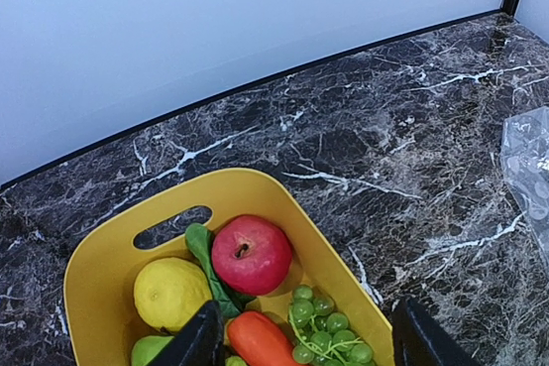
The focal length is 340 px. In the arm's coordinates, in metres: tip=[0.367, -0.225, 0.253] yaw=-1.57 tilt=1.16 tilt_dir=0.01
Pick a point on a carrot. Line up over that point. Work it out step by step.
Carrot: at (258, 340)
Spot straight below the gripper: (315, 361)
Error right in the picture ≈ -0.048 m
Error up in the picture ≈ 0.018 m
Picture right, in the arm's axes = (cos(yaw), sin(yaw)) = (cos(-1.57), sin(-1.57)) = (0.001, -1.000)
Picture up, in the arm's axes = (-sin(yaw), cos(yaw)) = (1.000, 0.001)
Move = error right · picture right + error up · picture up = -0.048 · (0.001, -1.000) + 0.018 · (1.000, 0.001) = (0.018, 0.048) m
New position = tip + move = (0.367, -0.225) + (0.018, 0.048) = (0.385, -0.177) m
Length of the move = √(0.018² + 0.048²) = 0.051 m
Lined up to begin with (within 0.02 m)? 0.051 ≥ 0.02, so no
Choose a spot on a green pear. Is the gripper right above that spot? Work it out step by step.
Green pear: at (148, 346)
Spot straight below the gripper: (315, 361)
Error right in the picture ≈ -0.134 m
Error up in the picture ≈ -0.001 m
Picture right, in the arm's axes = (cos(yaw), sin(yaw)) = (cos(-1.57), sin(-1.57)) = (0.001, -1.000)
Picture up, in the arm's axes = (-sin(yaw), cos(yaw)) = (1.000, 0.001)
Move = error right · picture right + error up · picture up = -0.134 · (0.001, -1.000) + (-0.001) · (1.000, 0.001) = (-0.001, 0.134) m
New position = tip + move = (0.367, -0.225) + (-0.001, 0.134) = (0.366, -0.091) m
Length of the move = √((-0.001)² + 0.134²) = 0.134 m
Lined up (within 0.02 m)? 0.134 ≥ 0.02, so no
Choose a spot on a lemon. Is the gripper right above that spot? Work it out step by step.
Lemon: at (172, 289)
Spot straight below the gripper: (315, 361)
Error right in the picture ≈ -0.119 m
Error up in the picture ≈ 0.053 m
Picture right, in the arm's axes = (cos(yaw), sin(yaw)) = (cos(-1.57), sin(-1.57)) = (0.001, -1.000)
Picture up, in the arm's axes = (-sin(yaw), cos(yaw)) = (1.000, 0.001)
Move = error right · picture right + error up · picture up = -0.119 · (0.001, -1.000) + 0.053 · (1.000, 0.001) = (0.053, 0.119) m
New position = tip + move = (0.367, -0.225) + (0.053, 0.119) = (0.420, -0.106) m
Length of the move = √(0.053² + 0.119²) = 0.130 m
Lined up (within 0.02 m)? 0.130 ≥ 0.02, so no
